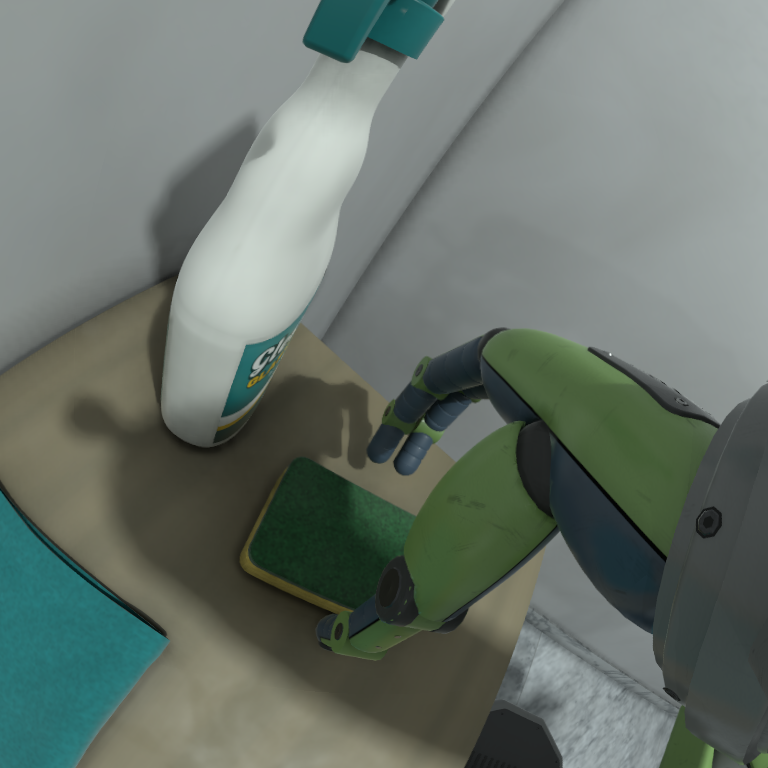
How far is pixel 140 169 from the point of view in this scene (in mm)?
163

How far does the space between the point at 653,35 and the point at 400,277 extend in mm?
619

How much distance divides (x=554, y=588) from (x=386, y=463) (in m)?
1.054

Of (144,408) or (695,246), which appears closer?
(144,408)

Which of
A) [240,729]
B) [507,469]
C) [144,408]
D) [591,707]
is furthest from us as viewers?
[591,707]

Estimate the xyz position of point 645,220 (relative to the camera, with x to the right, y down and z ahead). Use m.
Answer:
(0.392, -0.245, 0.467)

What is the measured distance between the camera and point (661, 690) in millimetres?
1078

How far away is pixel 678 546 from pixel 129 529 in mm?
215

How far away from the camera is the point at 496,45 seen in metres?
0.347

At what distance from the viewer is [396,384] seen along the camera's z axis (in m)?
0.873

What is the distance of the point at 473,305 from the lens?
2.256 feet

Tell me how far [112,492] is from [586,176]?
0.653 m

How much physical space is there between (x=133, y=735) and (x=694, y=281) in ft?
2.534

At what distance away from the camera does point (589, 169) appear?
470 millimetres

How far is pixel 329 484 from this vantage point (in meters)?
0.202

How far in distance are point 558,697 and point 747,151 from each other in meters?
1.623

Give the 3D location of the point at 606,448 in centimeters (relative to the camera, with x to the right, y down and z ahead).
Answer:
(3.8, 1.1, 5.9)

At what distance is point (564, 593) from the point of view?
994mm

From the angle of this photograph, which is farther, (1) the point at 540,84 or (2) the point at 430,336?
(2) the point at 430,336

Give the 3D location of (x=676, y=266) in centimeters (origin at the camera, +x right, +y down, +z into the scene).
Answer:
(45.1, -18.1, 47.4)

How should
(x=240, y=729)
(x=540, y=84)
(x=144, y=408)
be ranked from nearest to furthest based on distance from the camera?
1. (x=240, y=729)
2. (x=144, y=408)
3. (x=540, y=84)

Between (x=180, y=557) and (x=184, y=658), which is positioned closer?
(x=184, y=658)

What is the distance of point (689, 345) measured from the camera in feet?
1.706
